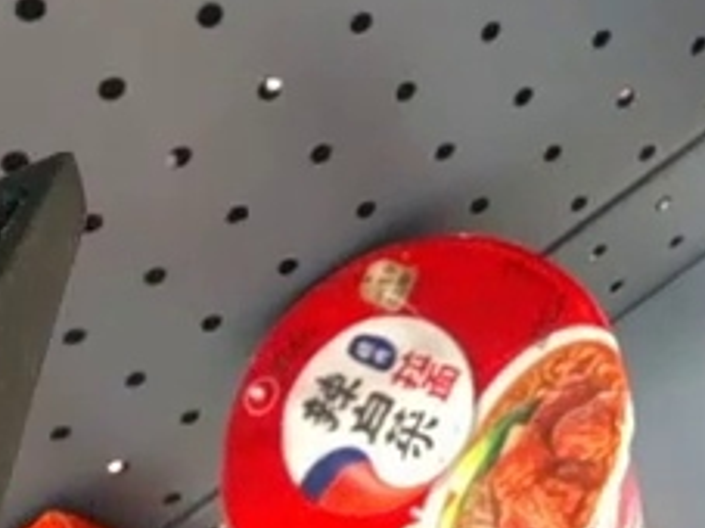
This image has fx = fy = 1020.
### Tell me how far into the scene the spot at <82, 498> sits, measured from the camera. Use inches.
It's about 11.3 in away.

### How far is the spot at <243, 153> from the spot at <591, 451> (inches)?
Straight line: 4.0 in.

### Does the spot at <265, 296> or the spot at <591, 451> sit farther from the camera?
My answer is the spot at <265, 296>.

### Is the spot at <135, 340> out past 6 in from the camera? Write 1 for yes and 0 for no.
1

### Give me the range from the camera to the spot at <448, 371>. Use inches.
9.3 in, roughly.

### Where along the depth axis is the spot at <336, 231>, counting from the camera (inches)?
It's roughly 10.3 in from the lens.

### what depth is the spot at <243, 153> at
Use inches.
9.1 in or so.

